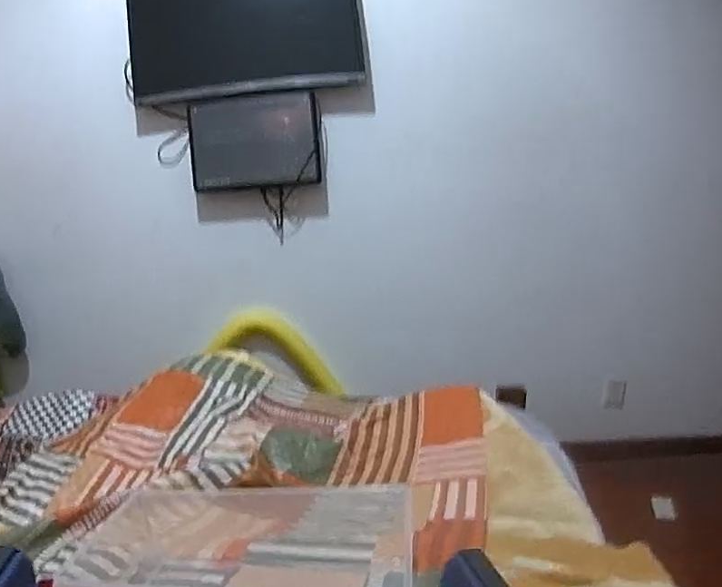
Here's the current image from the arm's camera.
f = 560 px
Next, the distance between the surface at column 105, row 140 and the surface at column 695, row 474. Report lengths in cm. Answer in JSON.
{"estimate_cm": 236.3}
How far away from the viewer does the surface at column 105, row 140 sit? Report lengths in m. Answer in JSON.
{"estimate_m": 1.683}
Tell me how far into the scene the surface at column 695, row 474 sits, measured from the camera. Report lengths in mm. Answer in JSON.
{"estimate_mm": 1750}
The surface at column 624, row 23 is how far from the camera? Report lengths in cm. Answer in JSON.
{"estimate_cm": 167.9}
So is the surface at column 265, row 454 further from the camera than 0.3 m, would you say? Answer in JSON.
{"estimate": true}
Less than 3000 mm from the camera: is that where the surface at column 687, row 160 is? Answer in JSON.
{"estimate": true}
